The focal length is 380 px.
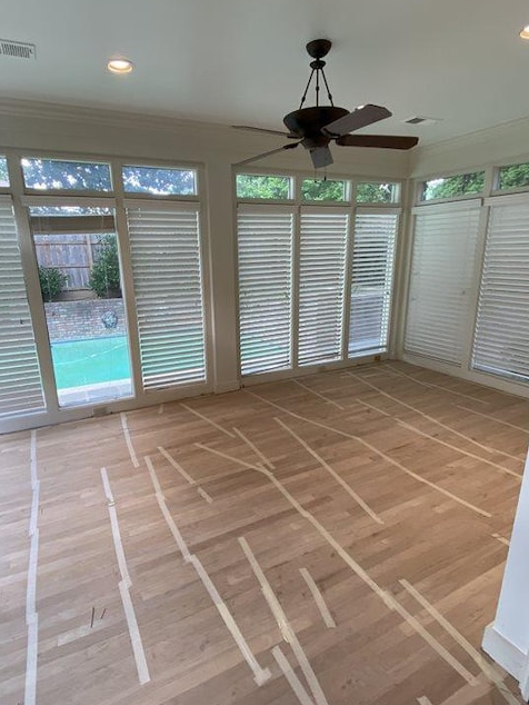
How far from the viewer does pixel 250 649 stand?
5.36 ft

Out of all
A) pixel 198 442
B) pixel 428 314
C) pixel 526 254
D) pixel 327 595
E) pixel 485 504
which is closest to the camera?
pixel 327 595

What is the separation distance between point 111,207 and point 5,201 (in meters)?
0.86

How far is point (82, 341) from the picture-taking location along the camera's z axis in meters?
3.70

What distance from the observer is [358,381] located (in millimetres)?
4782

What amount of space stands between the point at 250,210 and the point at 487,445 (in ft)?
10.6

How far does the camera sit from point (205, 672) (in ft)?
5.07

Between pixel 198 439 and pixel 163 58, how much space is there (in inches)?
112

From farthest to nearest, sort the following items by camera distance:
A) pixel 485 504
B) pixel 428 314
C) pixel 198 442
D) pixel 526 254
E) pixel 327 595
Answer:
pixel 428 314, pixel 526 254, pixel 198 442, pixel 485 504, pixel 327 595

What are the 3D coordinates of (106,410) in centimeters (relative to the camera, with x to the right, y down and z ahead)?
(-165, 61, 385)

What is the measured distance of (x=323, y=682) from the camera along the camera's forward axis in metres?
1.52

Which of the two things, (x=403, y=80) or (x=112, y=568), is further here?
(x=403, y=80)

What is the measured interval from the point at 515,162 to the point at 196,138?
10.8ft

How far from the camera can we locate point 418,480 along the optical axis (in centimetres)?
280

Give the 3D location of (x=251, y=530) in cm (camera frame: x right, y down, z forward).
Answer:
(-9, 108, 231)

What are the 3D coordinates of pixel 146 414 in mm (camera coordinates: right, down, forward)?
(-1241, 642, 3885)

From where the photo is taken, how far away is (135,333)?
3.83 metres

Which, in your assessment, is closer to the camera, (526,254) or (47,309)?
(47,309)

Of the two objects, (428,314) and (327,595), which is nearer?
(327,595)

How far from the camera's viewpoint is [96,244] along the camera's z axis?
3.54 metres

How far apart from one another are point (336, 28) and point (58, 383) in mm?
3552

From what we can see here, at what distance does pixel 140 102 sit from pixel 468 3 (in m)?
2.36

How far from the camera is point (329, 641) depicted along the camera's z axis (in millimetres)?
1679
